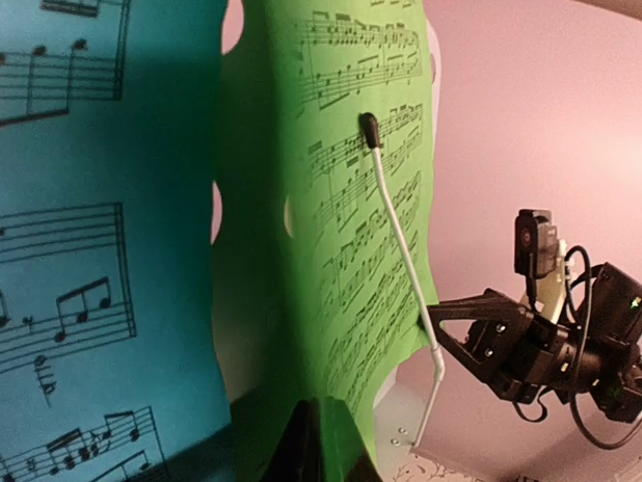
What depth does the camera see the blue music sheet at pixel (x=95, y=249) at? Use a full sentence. Relative to the camera, the blue music sheet at pixel (x=95, y=249) sits at a depth of 47 mm.
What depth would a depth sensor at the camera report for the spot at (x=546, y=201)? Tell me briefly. The camera depth at the spot at (x=546, y=201) is 508 mm.
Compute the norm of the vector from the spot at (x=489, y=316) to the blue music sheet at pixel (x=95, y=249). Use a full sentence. Measured point to point, the spot at (x=489, y=316) and the blue music sheet at pixel (x=95, y=249) are 259 mm apart.
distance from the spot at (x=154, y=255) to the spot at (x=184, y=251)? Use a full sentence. From the spot at (x=154, y=255) to the spot at (x=184, y=251) it is 6 mm.
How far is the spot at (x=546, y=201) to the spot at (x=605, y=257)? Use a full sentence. The real-world distance between the spot at (x=546, y=201) and the spot at (x=605, y=257) is approximately 148 mm.
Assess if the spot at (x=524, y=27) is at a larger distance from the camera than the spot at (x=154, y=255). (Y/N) Y
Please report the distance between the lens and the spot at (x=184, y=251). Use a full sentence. Judging by eye, the spot at (x=184, y=251) is 61 mm from the camera.
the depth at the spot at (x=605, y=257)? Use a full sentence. The camera sees the spot at (x=605, y=257) at a depth of 471 mm.
